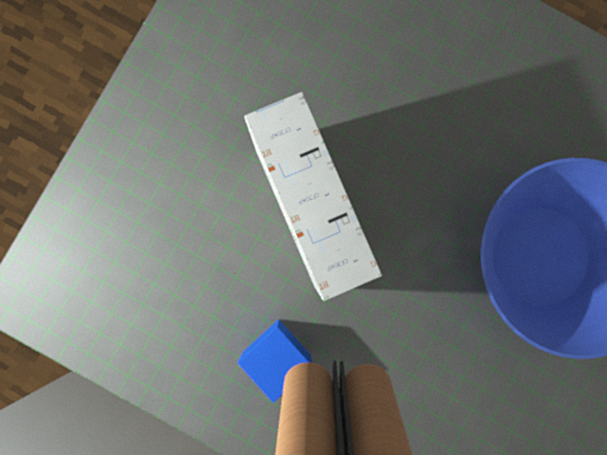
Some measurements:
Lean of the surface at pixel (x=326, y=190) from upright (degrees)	90
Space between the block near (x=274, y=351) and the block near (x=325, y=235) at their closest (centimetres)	5
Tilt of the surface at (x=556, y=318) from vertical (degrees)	28
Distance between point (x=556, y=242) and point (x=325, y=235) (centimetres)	31
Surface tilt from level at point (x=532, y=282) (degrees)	0
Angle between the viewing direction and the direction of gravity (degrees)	3
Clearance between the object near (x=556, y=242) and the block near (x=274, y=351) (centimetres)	19
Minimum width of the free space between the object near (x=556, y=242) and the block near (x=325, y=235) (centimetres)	11
